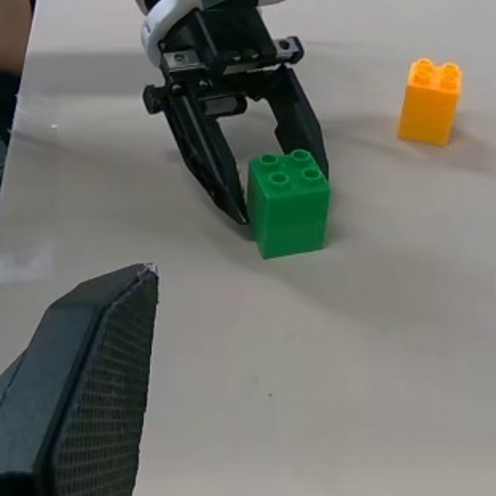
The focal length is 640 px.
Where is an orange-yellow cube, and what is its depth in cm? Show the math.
Location: (431, 102)
Edge pixels: (423, 142), (438, 64)
Apparent span = √((438 − 423)² + (142 − 64)²) = 79 px
Actual span ≈ 4.7 cm
Distance from the camera = focal length × actual span ÷ apparent span = 640 × 4.7 ÷ 79 = 38.1 cm
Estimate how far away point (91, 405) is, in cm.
7.0
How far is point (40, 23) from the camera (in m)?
0.486
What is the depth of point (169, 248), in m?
0.294
